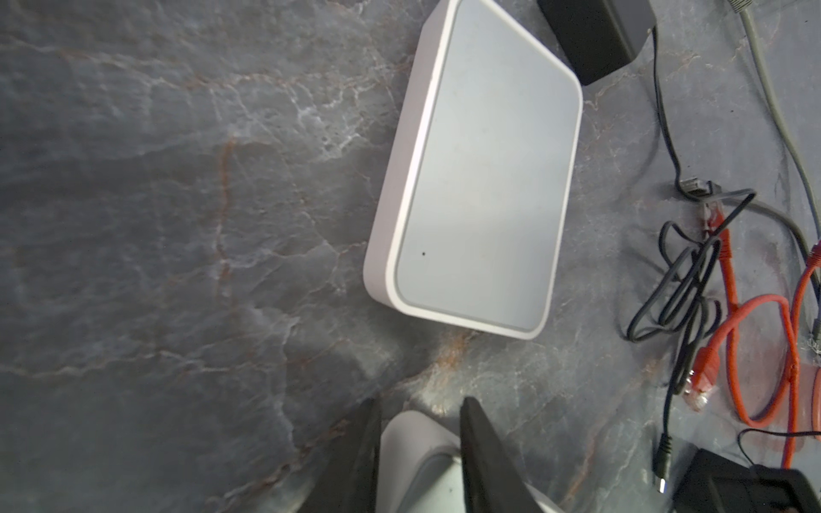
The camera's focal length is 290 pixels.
If the image were cropped to keep only x >= width / 2, would the black plug located at column 665, row 444 be cut out? -> no
Trimming the image upward from its lower edge, which of the black adapter located at column 600, row 29 or the black plug located at column 665, row 444 is the first to be trimmed off? -> the black plug
